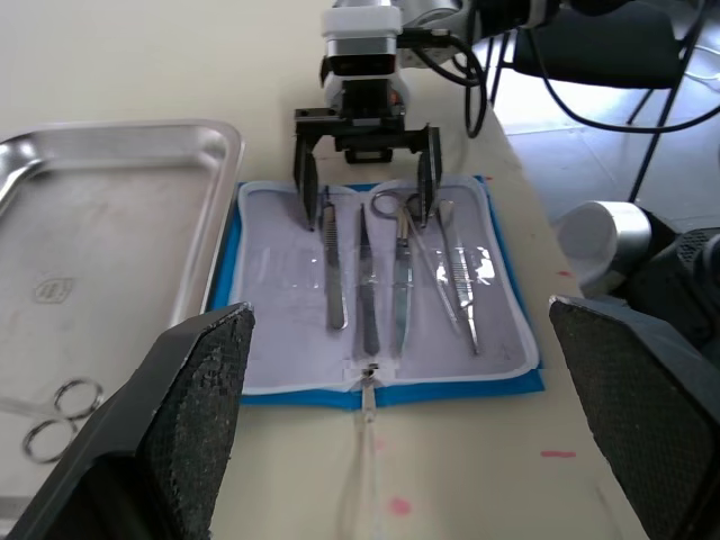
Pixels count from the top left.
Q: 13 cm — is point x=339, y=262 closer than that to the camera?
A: No
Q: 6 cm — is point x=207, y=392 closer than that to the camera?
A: No
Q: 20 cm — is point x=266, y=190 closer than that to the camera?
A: No
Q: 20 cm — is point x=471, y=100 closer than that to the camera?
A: No
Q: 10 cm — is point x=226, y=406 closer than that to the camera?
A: Yes
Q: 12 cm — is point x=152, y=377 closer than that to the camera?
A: Yes
